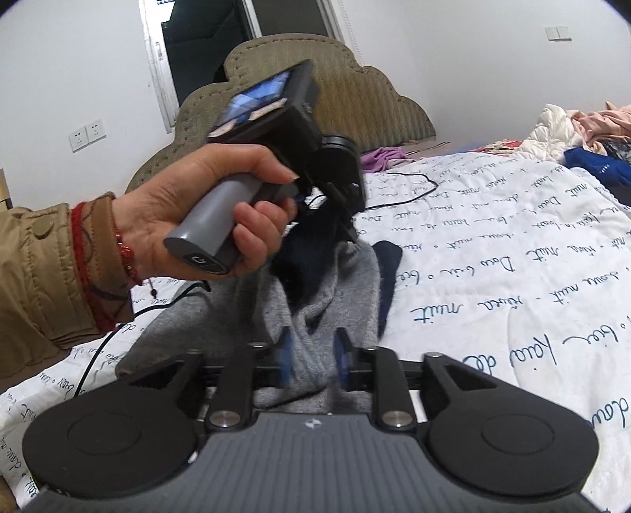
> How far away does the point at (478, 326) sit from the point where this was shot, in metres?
About 0.200m
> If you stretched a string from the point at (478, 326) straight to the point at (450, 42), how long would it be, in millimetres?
About 2202mm
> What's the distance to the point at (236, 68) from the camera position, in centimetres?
About 114.6cm
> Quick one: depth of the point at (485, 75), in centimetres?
About 138.9cm
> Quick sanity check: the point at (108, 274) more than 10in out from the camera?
No
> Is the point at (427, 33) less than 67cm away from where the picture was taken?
No
